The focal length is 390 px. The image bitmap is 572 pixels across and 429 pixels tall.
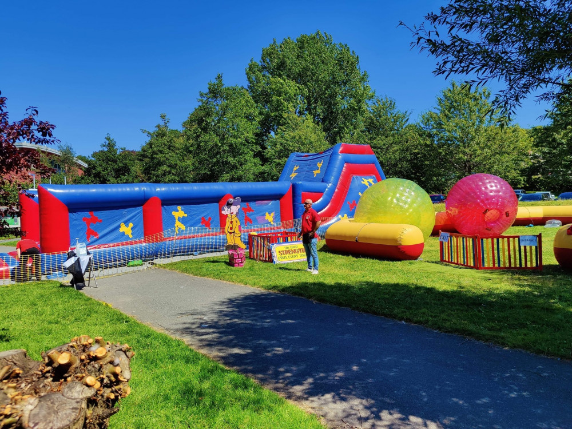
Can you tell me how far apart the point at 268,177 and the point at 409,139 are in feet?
52.1

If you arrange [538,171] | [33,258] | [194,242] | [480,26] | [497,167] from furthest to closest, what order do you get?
[538,171] > [497,167] > [194,242] > [33,258] > [480,26]

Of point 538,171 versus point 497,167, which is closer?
point 497,167

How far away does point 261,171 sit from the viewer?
3362cm

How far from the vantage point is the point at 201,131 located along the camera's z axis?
27.2 metres

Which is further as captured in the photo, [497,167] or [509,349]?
[497,167]

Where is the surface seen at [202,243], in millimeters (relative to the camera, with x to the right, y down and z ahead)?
(-2957, 1047, 14031)

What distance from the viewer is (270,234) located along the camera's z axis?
45.5ft

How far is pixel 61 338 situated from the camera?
219 inches

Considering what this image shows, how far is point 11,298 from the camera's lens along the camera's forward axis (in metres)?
8.50

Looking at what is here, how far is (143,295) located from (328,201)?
10.3 meters

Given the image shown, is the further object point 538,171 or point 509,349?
point 538,171

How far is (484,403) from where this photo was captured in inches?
137

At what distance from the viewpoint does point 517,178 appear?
122ft

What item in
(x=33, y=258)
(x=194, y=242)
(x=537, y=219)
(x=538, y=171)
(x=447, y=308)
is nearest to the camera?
(x=447, y=308)

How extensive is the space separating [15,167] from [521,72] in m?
6.21

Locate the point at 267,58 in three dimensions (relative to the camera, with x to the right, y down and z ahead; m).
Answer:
(-2.09, -17.54, 44.44)

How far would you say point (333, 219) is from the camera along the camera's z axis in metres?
17.2

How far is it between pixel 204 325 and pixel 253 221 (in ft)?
30.7

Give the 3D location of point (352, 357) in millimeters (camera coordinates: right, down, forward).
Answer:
(774, 1673, 4629)

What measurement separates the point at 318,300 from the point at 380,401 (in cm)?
373

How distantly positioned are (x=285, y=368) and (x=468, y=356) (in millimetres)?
2108

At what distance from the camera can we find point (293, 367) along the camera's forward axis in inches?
173
